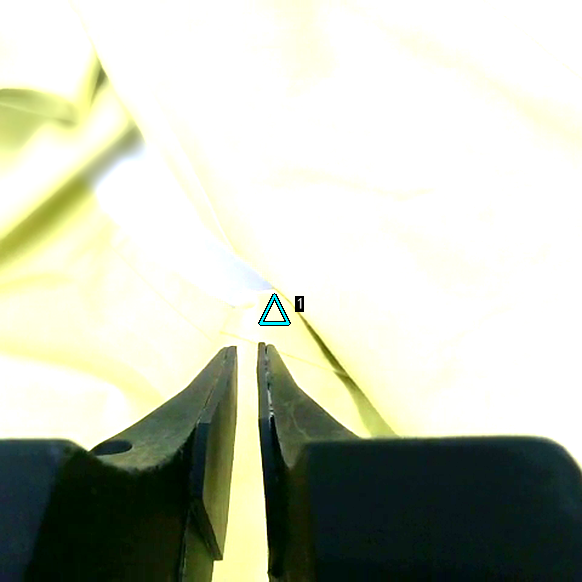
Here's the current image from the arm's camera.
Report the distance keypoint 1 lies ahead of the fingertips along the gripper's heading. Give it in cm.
Close to 4.5 centimetres.
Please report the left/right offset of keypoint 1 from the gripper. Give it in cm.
About 1.0 centimetres to the right.
